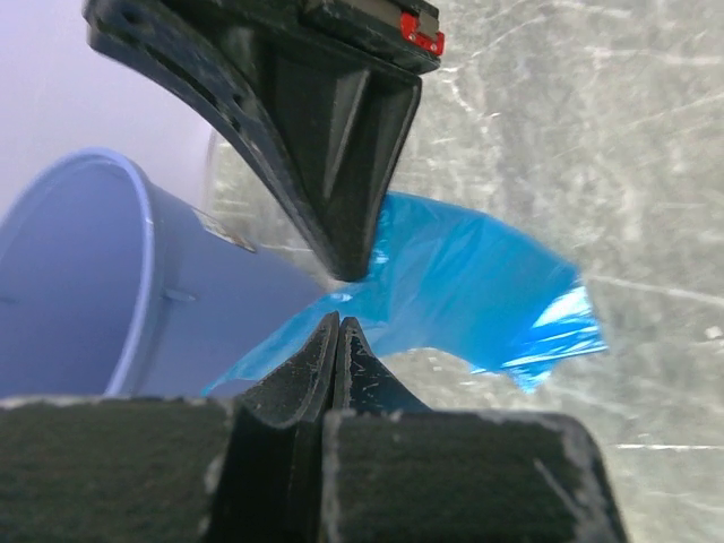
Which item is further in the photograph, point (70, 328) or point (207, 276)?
point (70, 328)

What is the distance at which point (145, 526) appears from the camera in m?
0.029

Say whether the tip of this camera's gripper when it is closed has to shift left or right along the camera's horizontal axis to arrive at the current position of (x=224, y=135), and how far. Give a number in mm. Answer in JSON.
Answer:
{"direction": "left", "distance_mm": 44}

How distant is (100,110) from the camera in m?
0.576

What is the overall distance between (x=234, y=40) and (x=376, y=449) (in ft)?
0.426

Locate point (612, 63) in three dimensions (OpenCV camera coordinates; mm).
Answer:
(250, -209, 435)

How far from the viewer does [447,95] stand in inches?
20.47

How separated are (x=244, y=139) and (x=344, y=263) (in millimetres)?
57

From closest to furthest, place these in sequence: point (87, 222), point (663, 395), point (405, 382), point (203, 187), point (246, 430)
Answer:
point (246, 430), point (663, 395), point (87, 222), point (405, 382), point (203, 187)

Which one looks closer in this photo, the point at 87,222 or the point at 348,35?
the point at 348,35

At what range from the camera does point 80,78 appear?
1.821ft

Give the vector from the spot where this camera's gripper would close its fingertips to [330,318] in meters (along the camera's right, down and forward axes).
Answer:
(-0.003, -0.004, -0.010)

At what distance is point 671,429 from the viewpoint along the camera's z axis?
1.110 ft

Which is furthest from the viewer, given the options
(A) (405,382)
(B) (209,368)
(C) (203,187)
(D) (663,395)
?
(C) (203,187)

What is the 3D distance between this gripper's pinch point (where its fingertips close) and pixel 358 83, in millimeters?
83

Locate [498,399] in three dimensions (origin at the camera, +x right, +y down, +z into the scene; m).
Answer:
(0.126, 0.115, 0.405)

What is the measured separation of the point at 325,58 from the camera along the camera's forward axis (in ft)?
0.468

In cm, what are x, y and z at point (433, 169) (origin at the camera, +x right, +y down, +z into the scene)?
(8.3, -11.9, 50.3)

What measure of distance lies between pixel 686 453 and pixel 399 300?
0.969 ft

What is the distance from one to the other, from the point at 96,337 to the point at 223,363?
0.696 ft

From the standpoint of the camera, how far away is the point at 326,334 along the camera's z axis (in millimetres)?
123

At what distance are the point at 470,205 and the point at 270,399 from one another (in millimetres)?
421

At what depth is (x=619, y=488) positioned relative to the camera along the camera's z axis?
0.344m

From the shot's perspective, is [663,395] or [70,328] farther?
[70,328]

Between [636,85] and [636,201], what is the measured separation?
0.120 metres

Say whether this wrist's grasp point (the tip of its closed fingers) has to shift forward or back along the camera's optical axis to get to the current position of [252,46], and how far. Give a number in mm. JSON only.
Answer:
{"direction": "back", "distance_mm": 21}

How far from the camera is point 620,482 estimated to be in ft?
1.131
